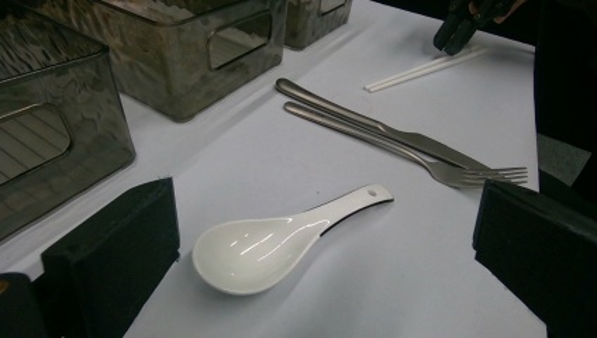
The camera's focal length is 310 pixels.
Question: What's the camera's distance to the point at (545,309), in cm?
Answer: 7

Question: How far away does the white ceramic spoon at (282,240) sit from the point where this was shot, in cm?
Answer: 18

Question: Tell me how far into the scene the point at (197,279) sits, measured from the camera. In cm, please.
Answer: 16

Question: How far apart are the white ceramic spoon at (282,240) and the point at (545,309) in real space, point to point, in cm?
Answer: 13

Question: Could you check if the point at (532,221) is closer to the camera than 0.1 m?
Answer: yes

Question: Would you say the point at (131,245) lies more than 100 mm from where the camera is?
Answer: no

